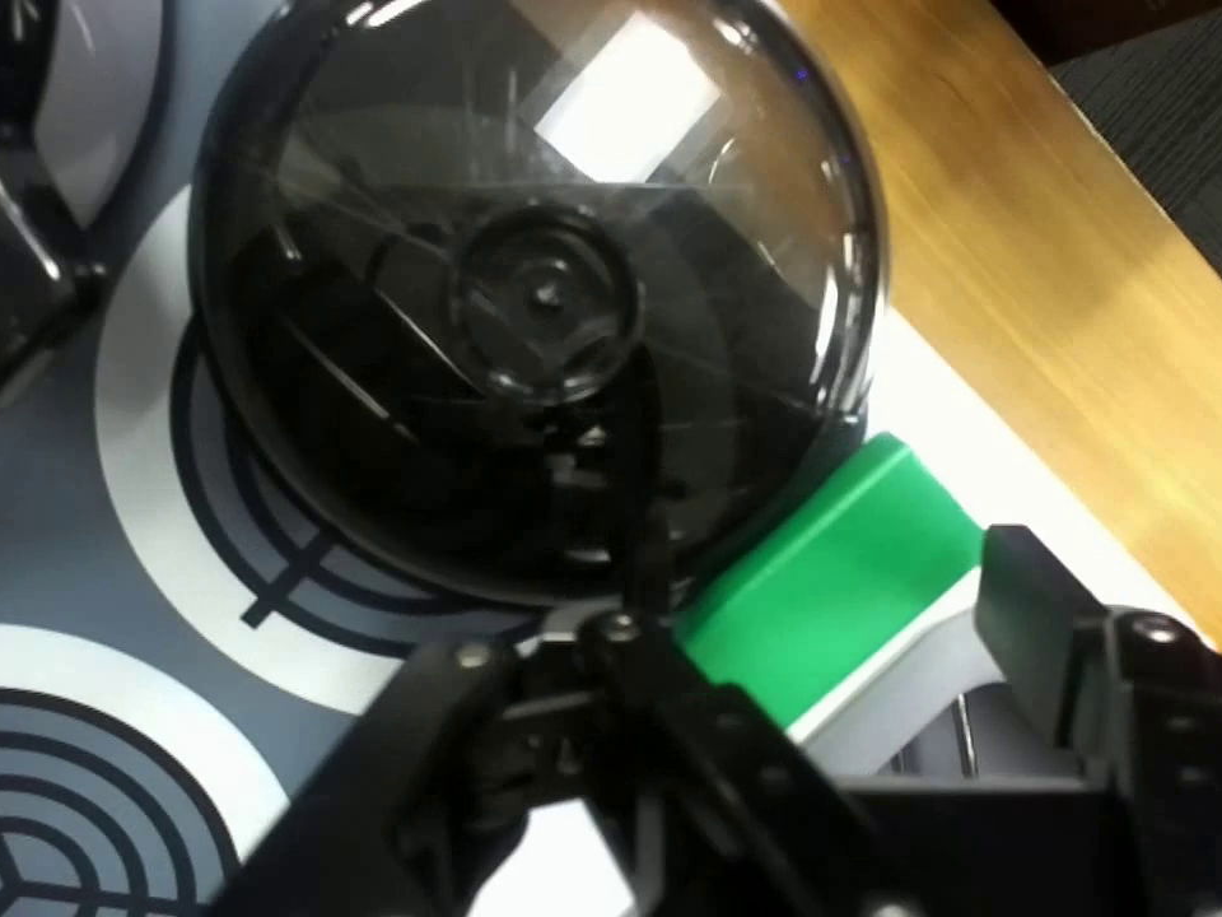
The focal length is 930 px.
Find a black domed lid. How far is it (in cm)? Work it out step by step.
Location: (539, 259)
Opposite edges: (197, 301), (877, 301)
Size in the image = 877 - 197 = 680 px
True size ≈ 11.7 cm
Depth = focal length · true size / size in the image = 930 · 11.7 / 680 = 16.0 cm
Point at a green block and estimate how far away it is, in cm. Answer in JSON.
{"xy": [877, 543], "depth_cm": 16.9}
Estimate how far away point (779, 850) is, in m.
0.08
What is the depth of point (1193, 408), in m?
0.74
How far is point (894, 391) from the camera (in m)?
0.18
